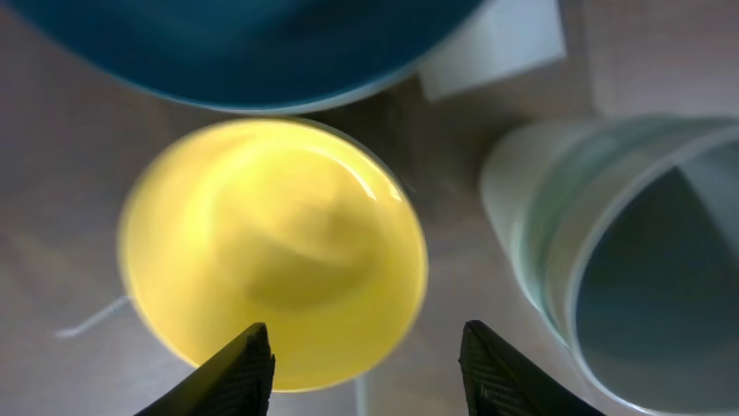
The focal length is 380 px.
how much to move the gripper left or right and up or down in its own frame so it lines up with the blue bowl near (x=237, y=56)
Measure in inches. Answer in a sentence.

The sideways and vertical offset from the gripper's axis to the blue bowl near (x=237, y=56) is 2.1 inches to the left and 2.4 inches up.

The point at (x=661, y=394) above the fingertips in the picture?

No.

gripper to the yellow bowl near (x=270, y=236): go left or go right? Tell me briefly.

left

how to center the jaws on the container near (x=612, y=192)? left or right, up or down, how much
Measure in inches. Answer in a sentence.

Correction is 2.3 inches to the right and 1.5 inches up.

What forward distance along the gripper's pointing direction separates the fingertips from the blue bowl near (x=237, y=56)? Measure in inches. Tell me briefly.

3.7 inches more.

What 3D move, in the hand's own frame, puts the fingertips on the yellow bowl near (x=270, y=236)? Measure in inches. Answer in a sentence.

Using the gripper's own axes, the move from the fingertips to the yellow bowl near (x=270, y=236) is 2.1 inches to the left, 1.2 inches down and 4.1 inches forward.

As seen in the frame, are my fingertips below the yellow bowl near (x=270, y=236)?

Yes.

